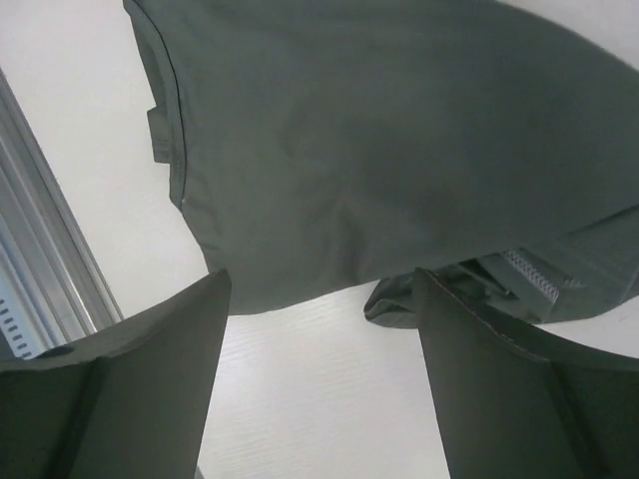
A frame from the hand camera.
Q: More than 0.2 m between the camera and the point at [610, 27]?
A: Yes.
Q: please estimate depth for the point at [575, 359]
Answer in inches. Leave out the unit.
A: 2.8
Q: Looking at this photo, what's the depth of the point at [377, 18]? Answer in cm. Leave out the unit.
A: 27.4
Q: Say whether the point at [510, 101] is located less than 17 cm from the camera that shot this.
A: No.
